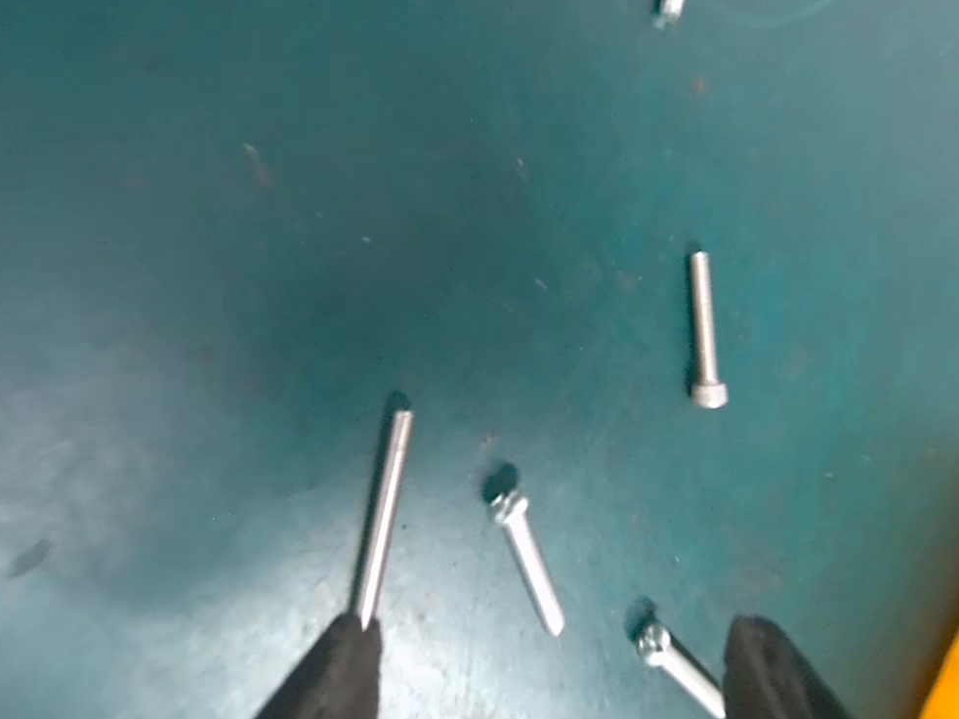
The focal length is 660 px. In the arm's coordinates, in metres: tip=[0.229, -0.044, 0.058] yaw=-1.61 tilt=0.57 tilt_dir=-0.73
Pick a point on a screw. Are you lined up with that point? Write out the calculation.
Screw: pixel (509, 509)
Going straight down, the gripper lands at: (469, 530)
Error right in the picture ~ 0.009 m
Error up in the picture ~ 0.004 m
Picture right, in the arm's axes = (cos(yaw), sin(yaw)) = (cos(-1.61), sin(-1.61)) = (-0.039, -0.999)
Picture up, in the arm's axes = (-sin(yaw), cos(yaw)) = (0.999, -0.039)
Move = error right * picture right + error up * picture up = 0.009 * (-0.039, -0.999) + 0.004 * (0.999, -0.039) = (0.004, -0.009) m
Target = tip + move = (0.229, -0.044) + (0.004, -0.009) = (0.233, -0.053) m
Distance to move = sqrt(0.004**2 + (-0.009)**2) = 0.010 m
Lined up (within 0.02 m)? 0.010 < 0.02, so yes
